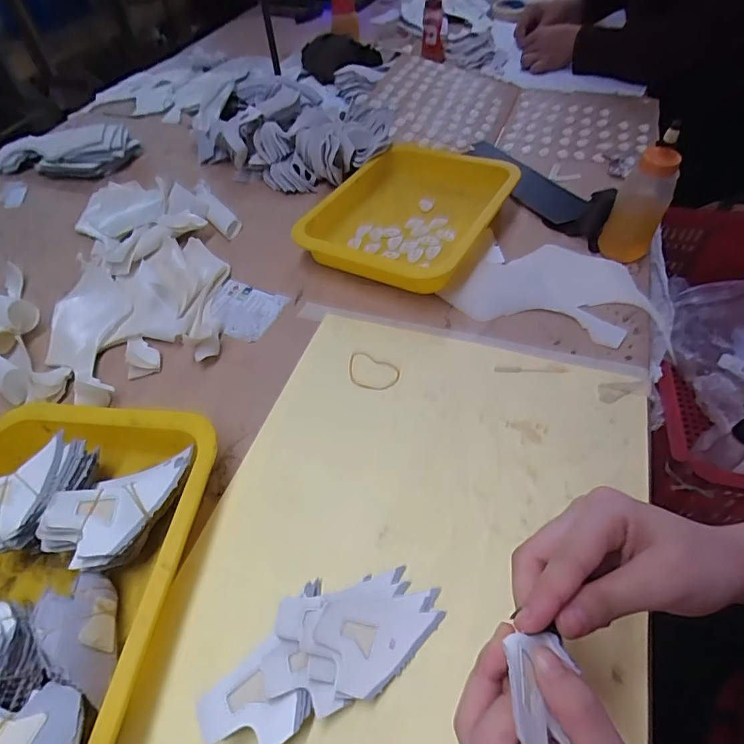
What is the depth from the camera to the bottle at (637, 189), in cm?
49.9
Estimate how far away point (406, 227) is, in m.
0.556
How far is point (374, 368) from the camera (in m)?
0.457
